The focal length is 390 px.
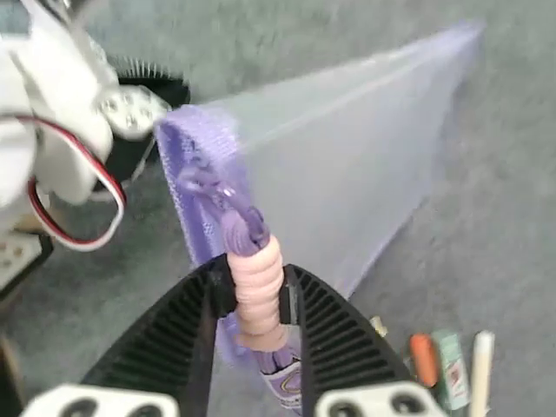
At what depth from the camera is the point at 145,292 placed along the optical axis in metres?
0.268

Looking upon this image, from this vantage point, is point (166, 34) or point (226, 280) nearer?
point (226, 280)

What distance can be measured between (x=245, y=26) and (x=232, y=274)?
8.30 inches

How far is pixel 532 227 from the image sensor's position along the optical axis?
31.7 centimetres

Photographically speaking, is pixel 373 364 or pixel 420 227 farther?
pixel 420 227

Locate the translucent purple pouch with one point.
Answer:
(347,166)

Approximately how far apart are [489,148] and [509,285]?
0.111m

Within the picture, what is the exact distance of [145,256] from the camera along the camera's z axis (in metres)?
0.267

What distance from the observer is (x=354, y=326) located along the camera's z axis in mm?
100

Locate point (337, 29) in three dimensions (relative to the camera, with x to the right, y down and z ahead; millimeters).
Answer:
(37, -130, 285)

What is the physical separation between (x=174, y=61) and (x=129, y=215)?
0.109 m

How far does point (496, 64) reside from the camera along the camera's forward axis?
0.308 meters

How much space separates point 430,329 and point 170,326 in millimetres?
260

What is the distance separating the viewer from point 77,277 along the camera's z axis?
26.0cm

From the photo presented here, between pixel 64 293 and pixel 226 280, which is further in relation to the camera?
pixel 64 293

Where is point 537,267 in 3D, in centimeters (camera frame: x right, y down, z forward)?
(20.4, 4.7, 31.9)

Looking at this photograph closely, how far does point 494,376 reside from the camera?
316 mm

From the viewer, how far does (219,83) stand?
272 millimetres
